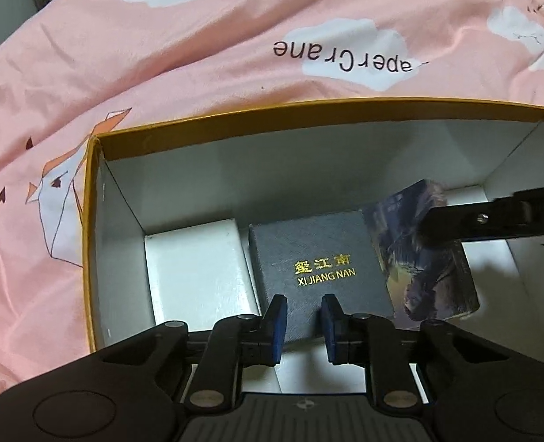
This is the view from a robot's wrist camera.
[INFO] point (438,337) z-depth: 8.2 centimeters
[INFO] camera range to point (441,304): 16.2 centimeters
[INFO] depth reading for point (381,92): 28.2 centimeters
